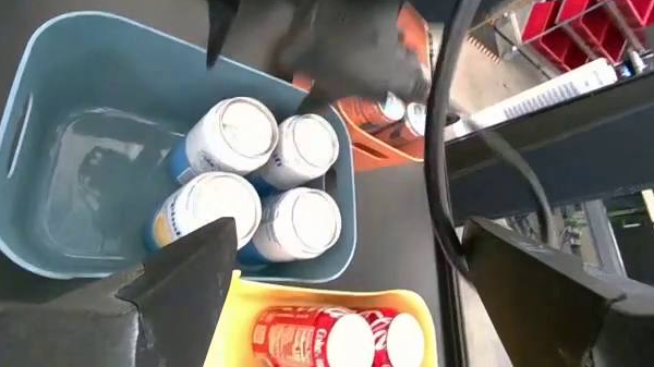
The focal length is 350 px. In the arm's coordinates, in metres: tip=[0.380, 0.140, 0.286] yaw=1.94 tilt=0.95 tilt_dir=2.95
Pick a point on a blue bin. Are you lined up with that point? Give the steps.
Blue bin: at (82, 170)
Spot straight below the gripper: (143, 291)
Gap right in the picture ≈ -0.072 m
Gap up in the picture ≈ 0.100 m
Picture right, in the arm's axes = (cos(yaw), sin(yaw)) = (cos(1.94), sin(1.94)) = (-0.361, 0.933)
Picture up, in the arm's axes = (-sin(yaw), cos(yaw)) = (-0.933, -0.361)
Move = gap right · picture right + gap up · picture up = -0.072 · (-0.361, 0.933) + 0.100 · (-0.933, -0.361) = (-0.067, -0.103) m
Goal = tip + move = (0.380, 0.140) + (-0.067, -0.103) = (0.313, 0.037) m
Distance to move = √((-0.067)² + (-0.103)²) = 0.123 m
Lined up (within 0.02 m)? 0.123 ≥ 0.02, so no
